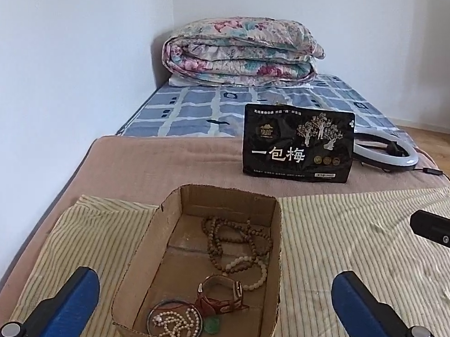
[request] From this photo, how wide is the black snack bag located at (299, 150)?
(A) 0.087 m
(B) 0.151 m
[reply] B
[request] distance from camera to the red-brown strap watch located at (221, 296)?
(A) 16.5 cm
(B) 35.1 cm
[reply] B
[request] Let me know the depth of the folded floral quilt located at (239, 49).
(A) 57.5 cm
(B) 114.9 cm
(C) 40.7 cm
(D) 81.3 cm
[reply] B
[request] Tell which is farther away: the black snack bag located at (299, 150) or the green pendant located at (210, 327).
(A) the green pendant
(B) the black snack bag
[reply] B
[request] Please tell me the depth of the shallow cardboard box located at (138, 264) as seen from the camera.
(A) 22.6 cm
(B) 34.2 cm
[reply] B
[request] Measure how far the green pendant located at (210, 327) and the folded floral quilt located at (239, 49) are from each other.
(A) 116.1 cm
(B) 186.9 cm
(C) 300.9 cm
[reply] A
